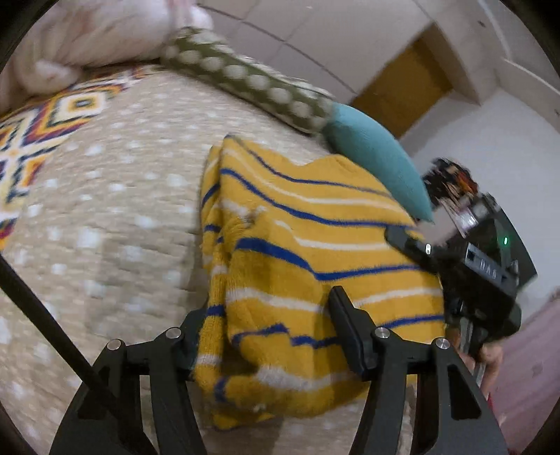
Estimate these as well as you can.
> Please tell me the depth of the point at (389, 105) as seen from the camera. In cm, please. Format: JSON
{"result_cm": 223.2}
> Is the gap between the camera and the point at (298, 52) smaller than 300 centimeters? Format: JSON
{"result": true}
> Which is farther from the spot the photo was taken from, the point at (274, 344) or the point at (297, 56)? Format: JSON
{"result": "point at (297, 56)"}
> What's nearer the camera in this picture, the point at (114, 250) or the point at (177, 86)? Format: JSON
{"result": "point at (114, 250)"}
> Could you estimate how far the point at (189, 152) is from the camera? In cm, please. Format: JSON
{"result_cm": 20.9}
